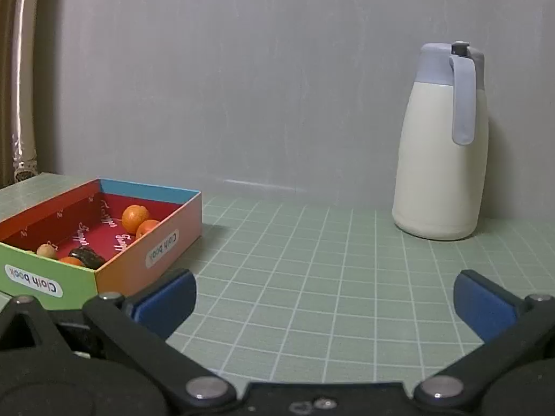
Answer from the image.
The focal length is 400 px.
Question: To turn away from the orange near <135, 215>, should the wrist camera pan left or right?
Answer: right

Question: A person stands in front of the camera, facing it. Which of their hands, right or left, is farther from the cream thermos jug near <444, 130>?
Answer: right

Question: Which way in the image should the orange near <135, 215> be dragged so it ends up nearer the cream thermos jug near <444, 130>, left or right?
Answer: right

